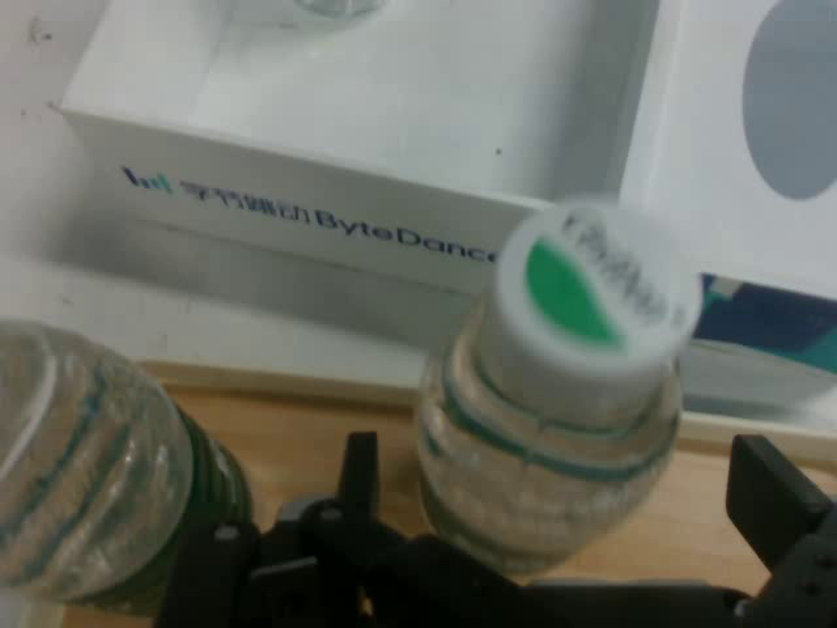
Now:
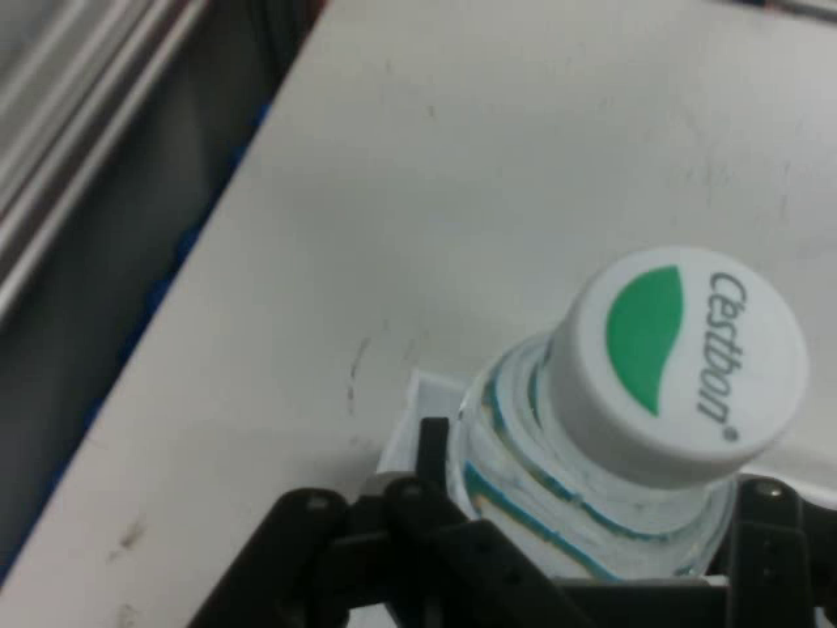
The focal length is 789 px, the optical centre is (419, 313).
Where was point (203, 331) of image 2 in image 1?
out of view
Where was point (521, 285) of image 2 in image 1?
out of view
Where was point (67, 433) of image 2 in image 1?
out of view
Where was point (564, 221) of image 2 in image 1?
out of view
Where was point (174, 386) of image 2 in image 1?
out of view
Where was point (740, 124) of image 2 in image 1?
out of view
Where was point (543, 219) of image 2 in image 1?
out of view
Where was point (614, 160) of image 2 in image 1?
out of view
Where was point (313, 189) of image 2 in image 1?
out of view
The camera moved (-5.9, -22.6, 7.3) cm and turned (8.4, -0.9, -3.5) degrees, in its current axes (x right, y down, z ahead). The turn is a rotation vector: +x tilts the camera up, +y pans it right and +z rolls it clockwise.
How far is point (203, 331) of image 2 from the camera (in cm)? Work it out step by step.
In image 1: out of view, so can't triangulate
Estimated depth ~ 39.5 cm
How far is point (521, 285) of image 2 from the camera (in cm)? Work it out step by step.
In image 1: out of view, so can't triangulate
Estimated depth ~ 40.6 cm
